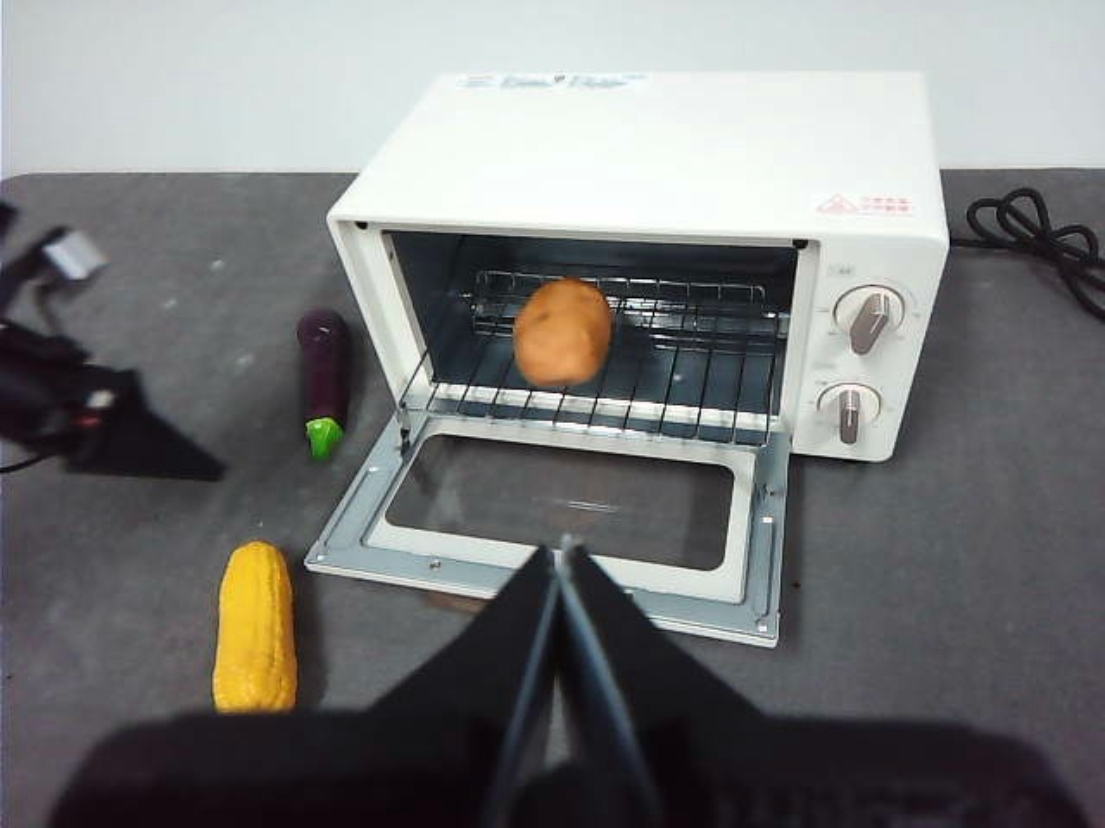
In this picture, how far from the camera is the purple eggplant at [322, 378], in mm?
Approx. 639 millimetres.
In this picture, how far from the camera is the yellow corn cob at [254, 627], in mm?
Approx. 470 millimetres.
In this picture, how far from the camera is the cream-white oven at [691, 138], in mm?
Approx. 503 millimetres.
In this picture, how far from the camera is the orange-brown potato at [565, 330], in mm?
Approx. 494 millimetres.
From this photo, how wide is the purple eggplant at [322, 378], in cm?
Approx. 4.0 centimetres.
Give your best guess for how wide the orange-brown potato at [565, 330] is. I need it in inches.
Approx. 2.6 inches.
